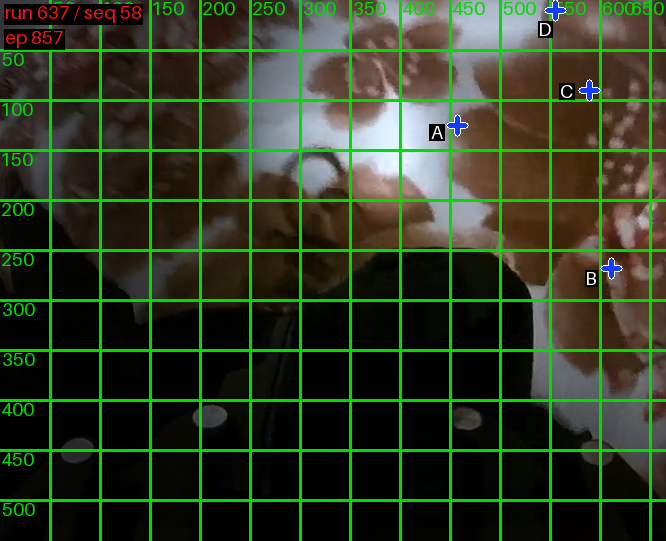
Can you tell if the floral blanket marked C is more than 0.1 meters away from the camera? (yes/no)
yes
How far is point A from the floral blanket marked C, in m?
0.069
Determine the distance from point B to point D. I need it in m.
0.136
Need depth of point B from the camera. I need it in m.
0.162
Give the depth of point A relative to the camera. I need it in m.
0.198
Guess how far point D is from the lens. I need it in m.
0.177
